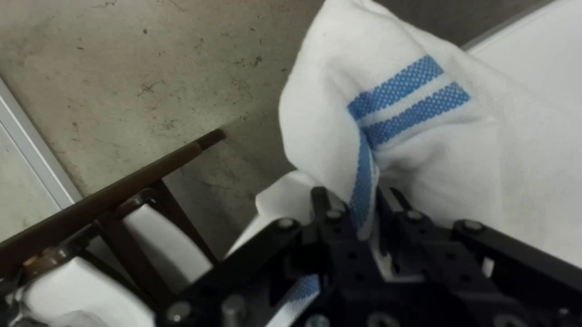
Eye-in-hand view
Prompt: Give me the depth of the towel at x=359, y=168.
Response: 15.5 centimetres

Prompt: what's the real distance pixel x=7, y=309 to the towel at x=359, y=168
Response: 57.5 centimetres

Prompt: the camera and pixel x=457, y=150 less than 10 centimetres apart?
Response: no

